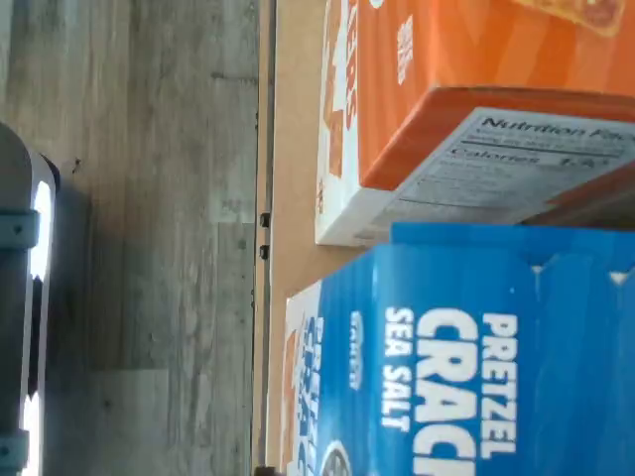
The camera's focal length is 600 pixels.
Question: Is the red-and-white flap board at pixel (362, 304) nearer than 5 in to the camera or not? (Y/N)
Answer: I can't tell, because I don't see any red-and-white flap board.

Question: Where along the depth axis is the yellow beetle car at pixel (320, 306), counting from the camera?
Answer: I don't see the yellow beetle car anywhere in the frame.

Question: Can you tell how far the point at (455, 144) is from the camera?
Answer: It's 5.8 in away.

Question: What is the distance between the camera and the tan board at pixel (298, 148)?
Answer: That's 12.9 in.

